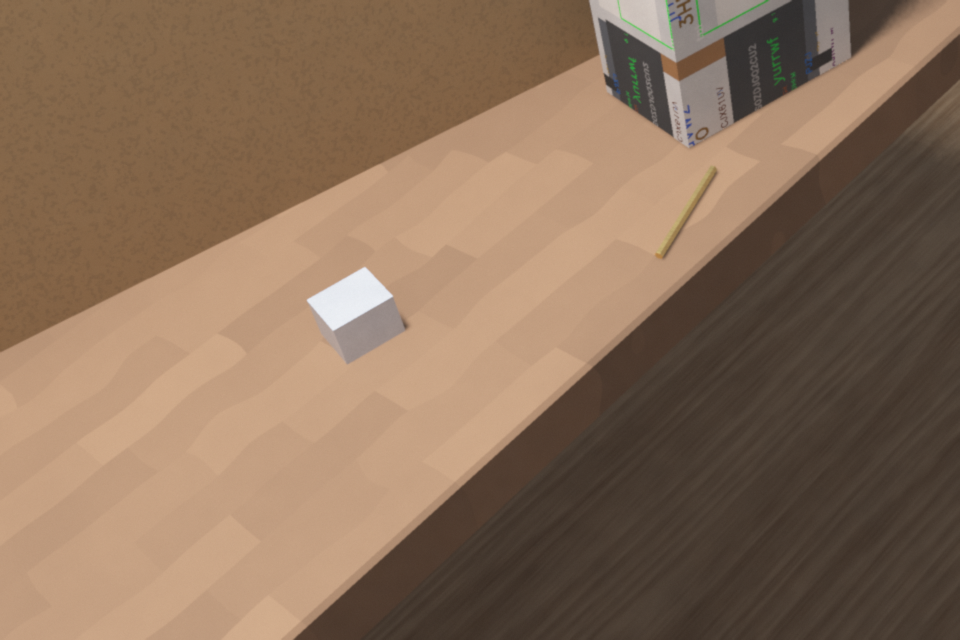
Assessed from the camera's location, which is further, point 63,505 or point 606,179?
point 606,179

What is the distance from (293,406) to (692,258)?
0.567 feet

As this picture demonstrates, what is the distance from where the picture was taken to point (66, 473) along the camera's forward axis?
533 millimetres

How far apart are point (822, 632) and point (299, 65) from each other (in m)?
0.741

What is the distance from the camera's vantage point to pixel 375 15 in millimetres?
599

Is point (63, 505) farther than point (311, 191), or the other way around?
point (311, 191)

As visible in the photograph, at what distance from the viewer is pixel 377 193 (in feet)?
2.051

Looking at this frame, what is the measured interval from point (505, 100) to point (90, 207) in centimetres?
20.7

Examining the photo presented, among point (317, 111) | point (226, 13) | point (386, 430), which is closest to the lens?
point (386, 430)

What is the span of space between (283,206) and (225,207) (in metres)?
0.029

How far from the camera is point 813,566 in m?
1.163

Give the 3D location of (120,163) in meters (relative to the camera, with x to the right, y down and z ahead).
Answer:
(-0.158, -0.069, 0.580)

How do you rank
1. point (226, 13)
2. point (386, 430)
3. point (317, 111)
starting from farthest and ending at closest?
point (317, 111), point (226, 13), point (386, 430)

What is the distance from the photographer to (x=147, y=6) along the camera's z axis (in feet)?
1.797

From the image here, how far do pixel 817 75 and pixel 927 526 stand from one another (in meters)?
0.672

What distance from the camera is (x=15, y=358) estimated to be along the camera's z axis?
0.596 metres

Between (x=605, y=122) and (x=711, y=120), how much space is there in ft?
0.181

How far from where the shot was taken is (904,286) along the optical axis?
1.385m

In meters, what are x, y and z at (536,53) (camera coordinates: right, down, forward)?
(0.028, -0.131, 0.651)

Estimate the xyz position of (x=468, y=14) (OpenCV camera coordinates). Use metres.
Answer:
(-0.005, -0.143, 0.621)

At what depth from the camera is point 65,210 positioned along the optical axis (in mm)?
580

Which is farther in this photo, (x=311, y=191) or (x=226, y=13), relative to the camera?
(x=311, y=191)

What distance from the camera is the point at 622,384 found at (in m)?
0.531
